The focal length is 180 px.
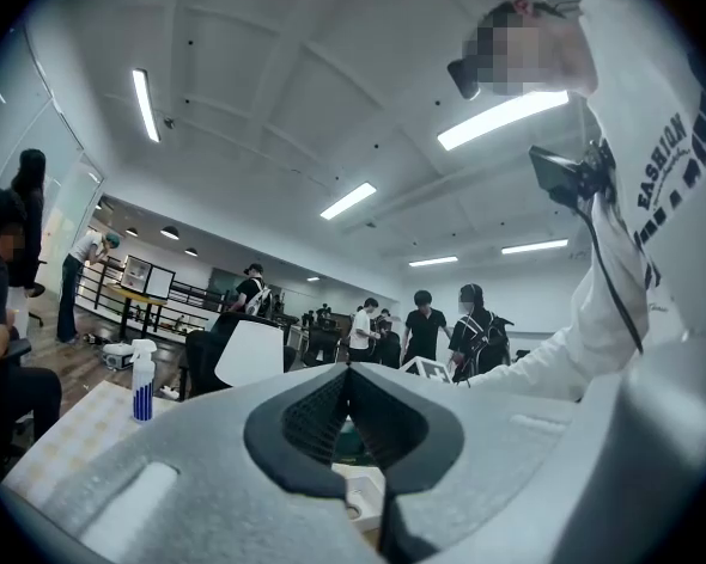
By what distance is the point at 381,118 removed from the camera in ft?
6.168

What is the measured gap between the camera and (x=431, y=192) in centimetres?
280.5

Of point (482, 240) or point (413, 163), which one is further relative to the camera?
point (482, 240)

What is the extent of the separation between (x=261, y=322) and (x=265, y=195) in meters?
3.553

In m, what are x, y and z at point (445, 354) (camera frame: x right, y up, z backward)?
(2.306, -1.817, -4.084)

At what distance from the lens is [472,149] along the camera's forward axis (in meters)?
1.879

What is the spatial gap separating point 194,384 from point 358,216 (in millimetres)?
4030

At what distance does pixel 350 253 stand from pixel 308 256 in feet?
3.939

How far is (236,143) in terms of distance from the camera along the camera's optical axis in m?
2.336

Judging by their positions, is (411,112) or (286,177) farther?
(286,177)

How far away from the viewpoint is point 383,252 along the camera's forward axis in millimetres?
5274

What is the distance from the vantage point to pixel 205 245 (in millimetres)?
4506

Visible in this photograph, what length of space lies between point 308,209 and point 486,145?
143.20 inches

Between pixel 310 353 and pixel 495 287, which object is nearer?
pixel 310 353

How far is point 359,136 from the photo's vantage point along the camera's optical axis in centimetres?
221.2

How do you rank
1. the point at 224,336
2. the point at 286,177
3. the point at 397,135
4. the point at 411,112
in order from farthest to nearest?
the point at 286,177, the point at 397,135, the point at 411,112, the point at 224,336

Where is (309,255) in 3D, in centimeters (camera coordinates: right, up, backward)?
(-98.6, 60.7, -398.4)

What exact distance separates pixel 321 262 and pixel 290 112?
298.9 cm

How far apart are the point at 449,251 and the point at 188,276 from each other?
7.531 meters

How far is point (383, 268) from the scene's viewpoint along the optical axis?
5411 mm

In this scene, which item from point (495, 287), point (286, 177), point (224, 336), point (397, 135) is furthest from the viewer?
point (495, 287)

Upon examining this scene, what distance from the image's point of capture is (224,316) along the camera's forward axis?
74.6 centimetres

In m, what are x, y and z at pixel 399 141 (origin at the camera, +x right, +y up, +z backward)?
(0.666, 2.006, -2.144)
